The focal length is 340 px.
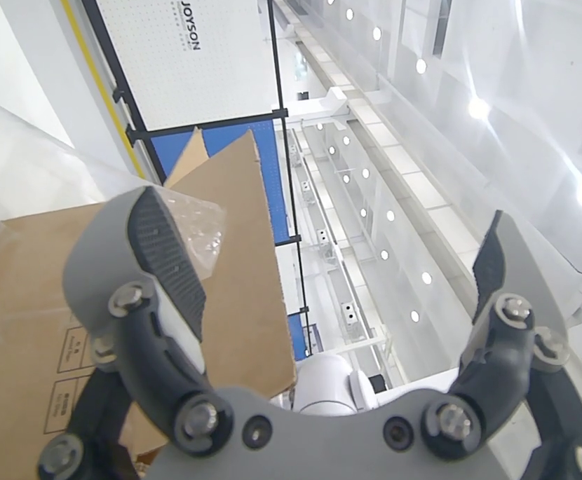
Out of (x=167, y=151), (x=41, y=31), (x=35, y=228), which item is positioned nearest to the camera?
(x=35, y=228)

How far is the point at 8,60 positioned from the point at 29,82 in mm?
39

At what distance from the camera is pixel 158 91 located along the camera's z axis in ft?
7.39

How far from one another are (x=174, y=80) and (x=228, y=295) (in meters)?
2.40

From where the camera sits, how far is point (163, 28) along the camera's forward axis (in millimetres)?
1967

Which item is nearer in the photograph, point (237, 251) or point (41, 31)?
point (237, 251)

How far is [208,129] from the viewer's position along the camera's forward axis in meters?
2.52

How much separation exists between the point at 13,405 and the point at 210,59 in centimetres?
233.9

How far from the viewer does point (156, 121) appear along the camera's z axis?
2.41 metres

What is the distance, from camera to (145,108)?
2.33 metres

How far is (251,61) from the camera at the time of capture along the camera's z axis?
7.206 feet

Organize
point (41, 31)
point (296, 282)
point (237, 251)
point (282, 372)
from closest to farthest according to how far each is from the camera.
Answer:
point (282, 372) → point (237, 251) → point (41, 31) → point (296, 282)

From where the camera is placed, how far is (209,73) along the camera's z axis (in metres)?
2.21

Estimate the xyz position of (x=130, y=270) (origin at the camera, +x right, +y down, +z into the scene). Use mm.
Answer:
(-41, 8, 91)

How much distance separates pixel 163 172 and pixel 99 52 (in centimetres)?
93.6

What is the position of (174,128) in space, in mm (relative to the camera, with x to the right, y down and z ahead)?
(-859, -824, 2473)

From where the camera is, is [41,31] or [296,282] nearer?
[41,31]

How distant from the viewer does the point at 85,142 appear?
6.031 feet

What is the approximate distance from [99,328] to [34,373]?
0.22 m

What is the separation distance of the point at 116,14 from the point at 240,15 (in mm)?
720

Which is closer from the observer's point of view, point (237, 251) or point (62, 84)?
point (237, 251)

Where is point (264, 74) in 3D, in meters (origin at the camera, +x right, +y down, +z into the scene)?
(-0.192, -1.172, 2.278)

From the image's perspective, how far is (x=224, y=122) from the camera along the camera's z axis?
249.1 cm
